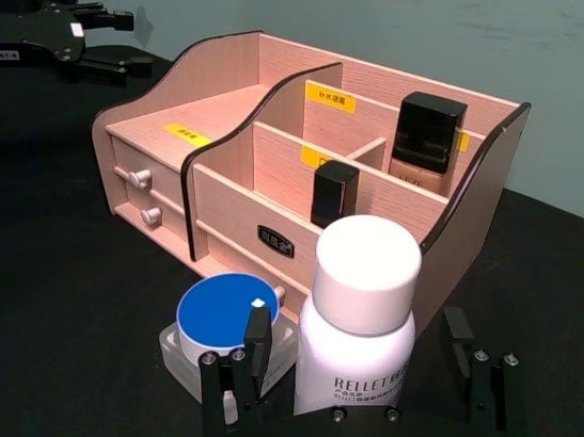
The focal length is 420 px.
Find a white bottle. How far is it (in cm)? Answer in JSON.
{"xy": [357, 323], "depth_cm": 13.4}
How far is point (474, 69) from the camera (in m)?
0.461
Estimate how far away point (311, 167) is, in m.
0.294
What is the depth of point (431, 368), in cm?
26.7
